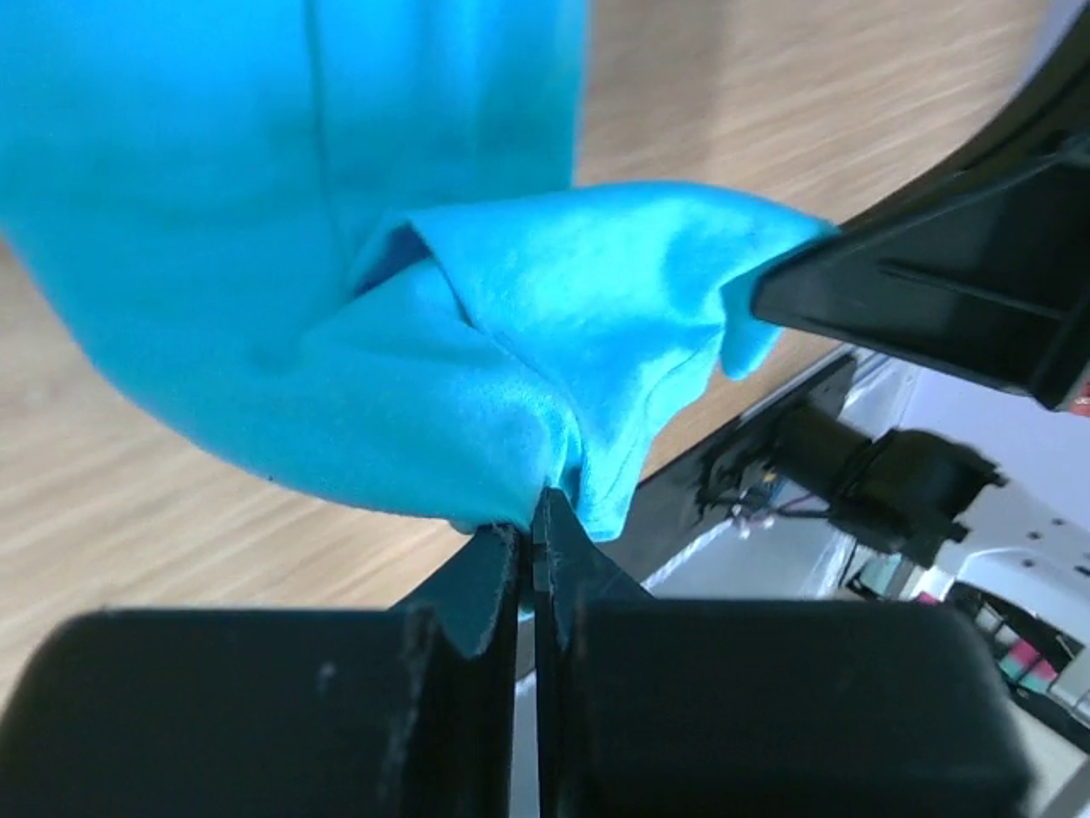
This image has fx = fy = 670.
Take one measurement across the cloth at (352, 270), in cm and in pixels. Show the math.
Real size ≈ 19.3 cm
Edges: (31, 270), (762, 270)
Size in pixels = 762 − 31 = 731 px
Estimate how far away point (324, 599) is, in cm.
28.7
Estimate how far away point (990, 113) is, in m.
0.53
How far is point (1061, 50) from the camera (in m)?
0.18
